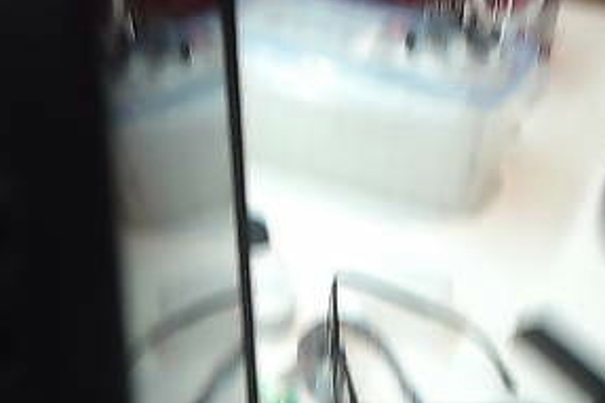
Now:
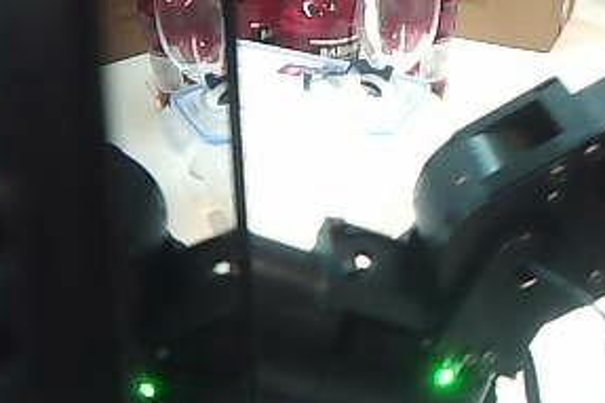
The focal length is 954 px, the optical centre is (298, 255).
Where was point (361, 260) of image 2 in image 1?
moved
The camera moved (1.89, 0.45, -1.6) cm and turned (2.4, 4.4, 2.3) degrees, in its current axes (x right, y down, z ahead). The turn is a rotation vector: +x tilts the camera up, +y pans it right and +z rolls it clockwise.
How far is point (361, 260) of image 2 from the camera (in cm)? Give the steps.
Match in image 1: it moved, so can't triangulate
Estimated depth ~ 33.5 cm
